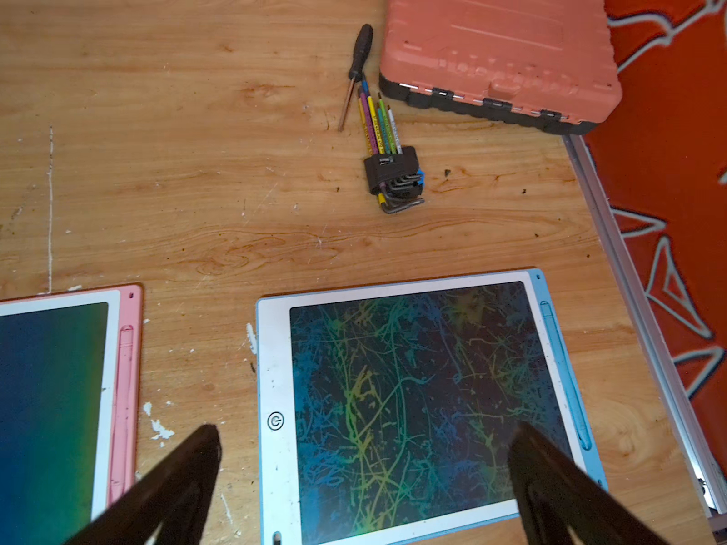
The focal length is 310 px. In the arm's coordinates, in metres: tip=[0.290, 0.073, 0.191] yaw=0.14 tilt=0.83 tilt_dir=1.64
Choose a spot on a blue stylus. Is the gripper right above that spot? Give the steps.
Blue stylus: pixel (563, 364)
Going straight down, the gripper lands at: (351, 411)
Offset right in the image ≈ 0.198 m
Offset up in the image ≈ 0.039 m
Image right, in the arm's axes = (cos(yaw), sin(yaw)) = (cos(0.14), sin(0.14)) = (0.990, 0.140)
Image up, in the arm's axes = (-sin(yaw), cos(yaw)) = (-0.140, 0.990)
Move = offset right · image right + offset up · image up = 0.198 · (0.990, 0.140) + 0.039 · (-0.140, 0.990) = (0.191, 0.066) m
Goal = tip + move = (0.290, 0.073) + (0.191, 0.066) = (0.481, 0.139) m
Distance to move = √(0.191² + 0.066²) = 0.202 m
Lined up (within 0.02 m)? 0.202 ≥ 0.02, so no
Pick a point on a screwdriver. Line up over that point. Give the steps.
Screwdriver: pixel (354, 71)
Going straight down, the gripper lands at: (351, 411)
Offset right in the image ≈ -0.008 m
Offset up in the image ≈ 0.337 m
Image right, in the arm's axes = (cos(yaw), sin(yaw)) = (cos(0.14), sin(0.14)) = (0.990, 0.140)
Image up, in the arm's axes = (-sin(yaw), cos(yaw)) = (-0.140, 0.990)
Move = offset right · image right + offset up · image up = -0.008 · (0.990, 0.140) + 0.337 · (-0.140, 0.990) = (-0.055, 0.333) m
Goal = tip + move = (0.290, 0.073) + (-0.055, 0.333) = (0.235, 0.406) m
Distance to move = √((-0.055)² + 0.333²) = 0.338 m
Lined up before the move (within 0.02 m)? 0.338 ≥ 0.02, so no
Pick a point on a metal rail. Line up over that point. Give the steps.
Metal rail: pixel (638, 307)
Going straight down, the gripper lands at: (351, 411)
Offset right in the image ≈ 0.314 m
Offset up in the image ≈ 0.100 m
Image right, in the arm's axes = (cos(yaw), sin(yaw)) = (cos(0.14), sin(0.14)) = (0.990, 0.140)
Image up, in the arm's axes = (-sin(yaw), cos(yaw)) = (-0.140, 0.990)
Move = offset right · image right + offset up · image up = 0.314 · (0.990, 0.140) + 0.100 · (-0.140, 0.990) = (0.297, 0.143) m
Goal = tip + move = (0.290, 0.073) + (0.297, 0.143) = (0.587, 0.216) m
Distance to move = √(0.297² + 0.143²) = 0.330 m
Lined up before the move (within 0.02 m)? 0.330 ≥ 0.02, so no
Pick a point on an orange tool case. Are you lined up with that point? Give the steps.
Orange tool case: pixel (500, 56)
Going straight down, the gripper lands at: (351, 411)
Offset right in the image ≈ 0.145 m
Offset up in the image ≈ 0.325 m
Image right, in the arm's axes = (cos(yaw), sin(yaw)) = (cos(0.14), sin(0.14)) = (0.990, 0.140)
Image up, in the arm's axes = (-sin(yaw), cos(yaw)) = (-0.140, 0.990)
Move = offset right · image right + offset up · image up = 0.145 · (0.990, 0.140) + 0.325 · (-0.140, 0.990) = (0.098, 0.342) m
Goal = tip + move = (0.290, 0.073) + (0.098, 0.342) = (0.388, 0.415) m
Distance to move = √(0.098² + 0.342²) = 0.356 m
Lined up (within 0.02 m)? 0.356 ≥ 0.02, so no
